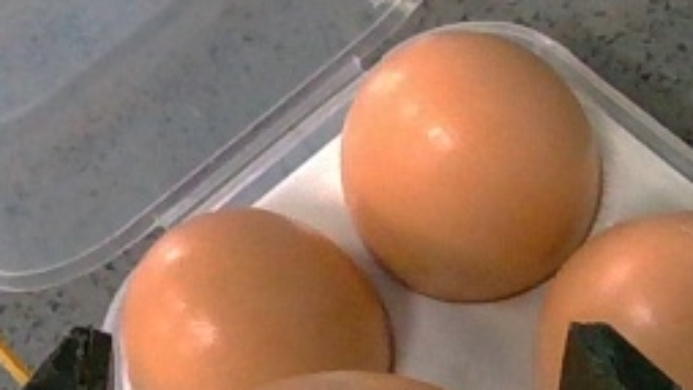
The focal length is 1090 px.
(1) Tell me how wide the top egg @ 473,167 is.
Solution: About 4.1 cm across.
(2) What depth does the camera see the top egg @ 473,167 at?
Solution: Roughly 16.7 cm from the viewpoint.
